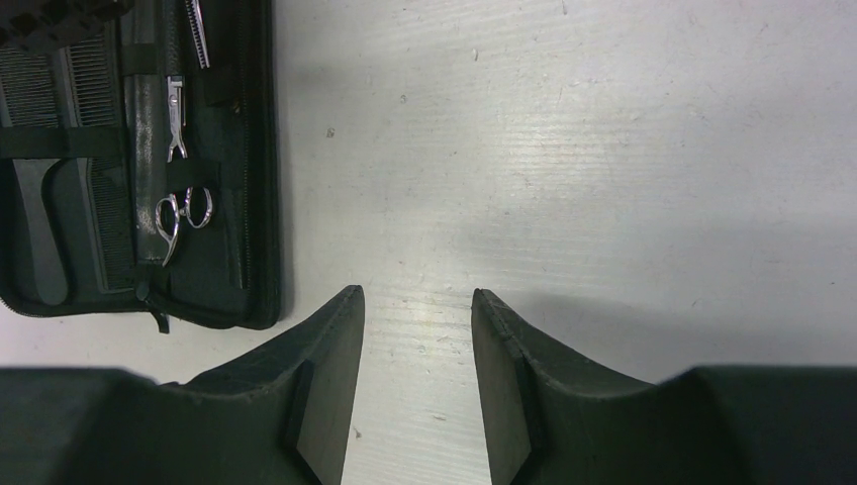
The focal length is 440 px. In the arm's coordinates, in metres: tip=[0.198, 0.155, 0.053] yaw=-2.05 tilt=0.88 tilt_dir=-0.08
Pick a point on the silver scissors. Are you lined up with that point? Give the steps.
Silver scissors: pixel (180, 211)
Where the gripper would land, going straight down: (467, 273)
Offset right in the image ≈ -0.171 m
Offset up in the image ≈ 0.027 m
Image right, in the arm's axes = (cos(yaw), sin(yaw)) = (cos(-2.05), sin(-2.05)) = (-0.461, -0.887)
Image up, in the arm's axes = (-sin(yaw), cos(yaw)) = (0.887, -0.461)
Move = offset right · image right + offset up · image up = -0.171 · (-0.461, -0.887) + 0.027 · (0.887, -0.461) = (0.103, 0.139) m
Target = tip + move = (0.198, 0.155) + (0.103, 0.139) = (0.301, 0.294) m
Length of the move = √(0.103² + 0.139²) = 0.173 m
Lined up (within 0.02 m)? 0.173 ≥ 0.02, so no
